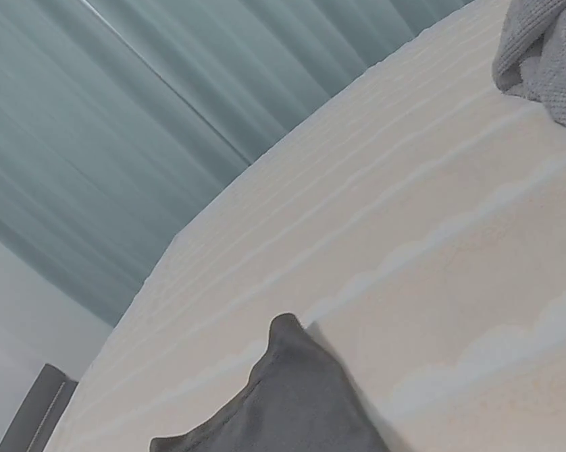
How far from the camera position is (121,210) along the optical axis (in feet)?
5.860

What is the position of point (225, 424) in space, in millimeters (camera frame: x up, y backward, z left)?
(-108, -176, 36)

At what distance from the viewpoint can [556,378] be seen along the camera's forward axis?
0.070 m

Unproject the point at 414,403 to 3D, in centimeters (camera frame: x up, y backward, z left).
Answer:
(-5.9, -10.1, -4.3)

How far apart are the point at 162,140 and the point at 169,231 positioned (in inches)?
18.67

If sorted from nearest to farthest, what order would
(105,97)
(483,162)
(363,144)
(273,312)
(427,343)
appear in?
(427,343) < (483,162) < (273,312) < (363,144) < (105,97)

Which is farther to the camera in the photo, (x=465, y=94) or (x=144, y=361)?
(x=144, y=361)

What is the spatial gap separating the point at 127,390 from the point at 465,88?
1.651 feet

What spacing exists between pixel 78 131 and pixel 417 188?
178.9 cm

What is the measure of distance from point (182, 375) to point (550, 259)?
0.931ft

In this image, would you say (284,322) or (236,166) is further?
(236,166)

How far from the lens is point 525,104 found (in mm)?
193

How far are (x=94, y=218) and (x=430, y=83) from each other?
6.224 feet

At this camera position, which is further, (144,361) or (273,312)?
(144,361)

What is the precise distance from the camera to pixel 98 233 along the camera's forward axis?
1.914 meters

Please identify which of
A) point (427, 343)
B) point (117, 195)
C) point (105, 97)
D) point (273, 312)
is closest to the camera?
point (427, 343)

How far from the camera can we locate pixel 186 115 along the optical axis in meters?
1.444

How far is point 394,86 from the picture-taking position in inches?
20.37

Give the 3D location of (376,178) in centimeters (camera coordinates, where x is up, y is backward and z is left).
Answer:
(3.9, -27.6, -7.3)

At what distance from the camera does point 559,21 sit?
15.5 cm

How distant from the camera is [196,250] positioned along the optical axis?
71.2 cm

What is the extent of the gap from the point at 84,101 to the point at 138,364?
4.841 ft

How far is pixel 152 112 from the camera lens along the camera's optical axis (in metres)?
1.467
